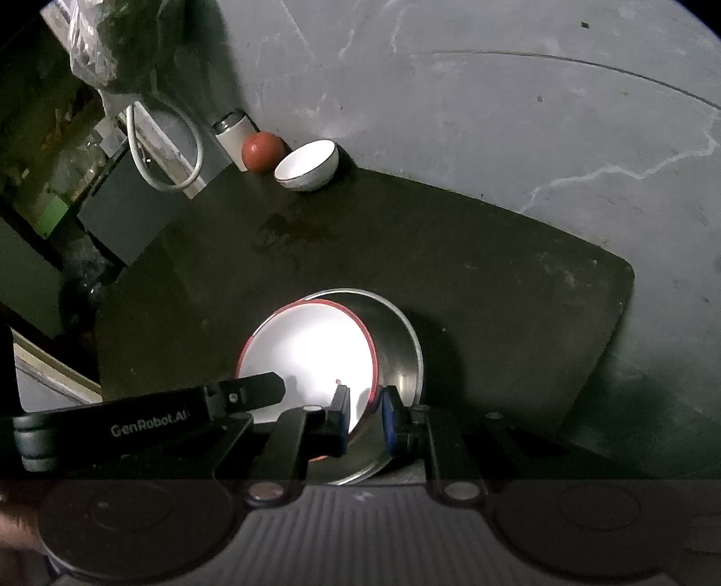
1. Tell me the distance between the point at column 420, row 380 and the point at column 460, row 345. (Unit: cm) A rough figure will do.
Around 7 centimeters.
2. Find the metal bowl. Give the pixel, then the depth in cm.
column 400, row 347, 17 centimeters
